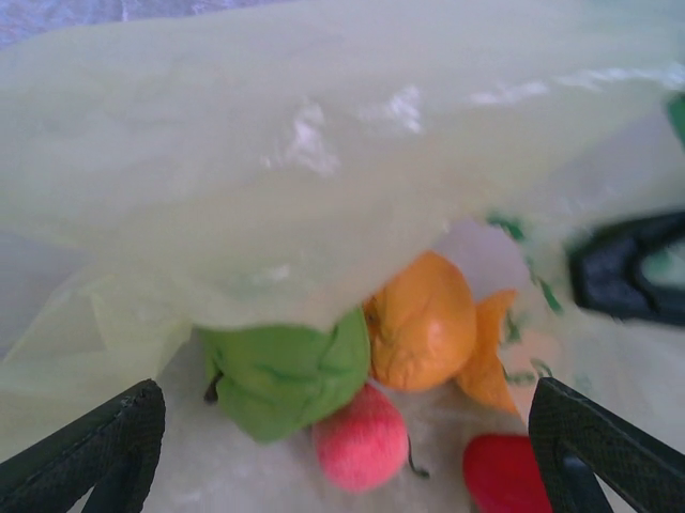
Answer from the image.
Input: Is the gripper going to be short of the green fruit even after moving 77 millimeters in the direction it points?
A. Yes
B. No
Output: B
Input: left or right to line up w/ the green fruit?
A. right
B. left
Output: B
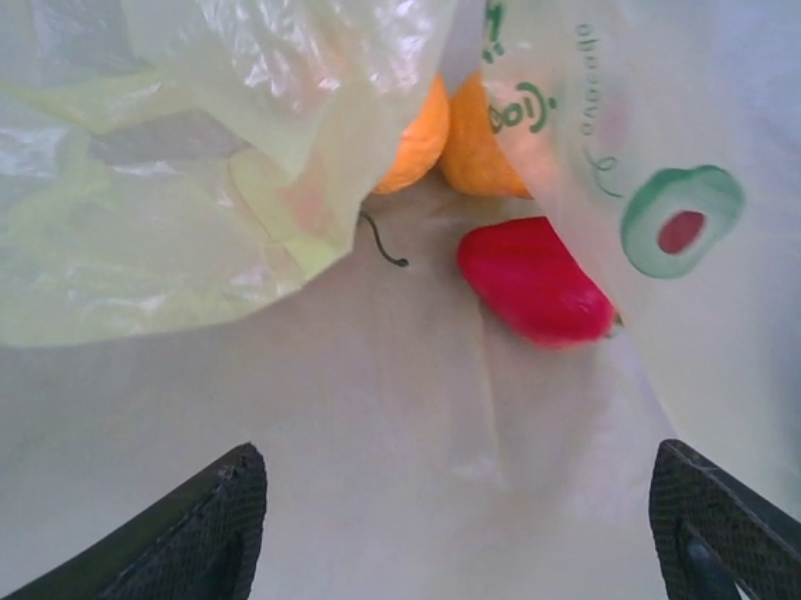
Input: Is the gripper going to be short of the red fruit at (535, 282) even after moving 110 millimeters in the direction it points?
A. No
B. Yes
Output: B
Input: left or right to line up w/ the red fruit at (535, 282)?
A. right
B. left
Output: A
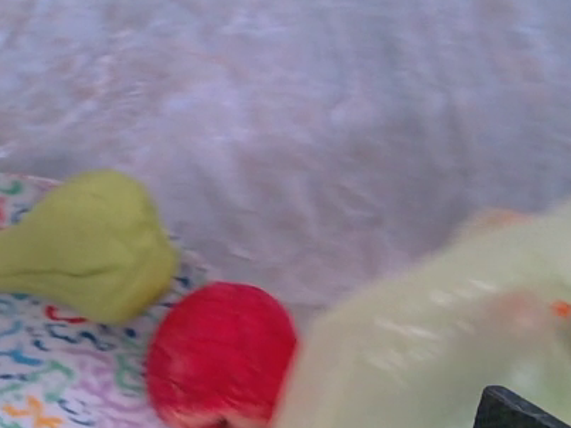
Input: Is the gripper going to be short of the plastic bag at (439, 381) even after moving 40 millimeters in the direction it points?
A. No
B. Yes
Output: B
Input: left or right to line up w/ the plastic bag?
A. right
B. left
Output: A
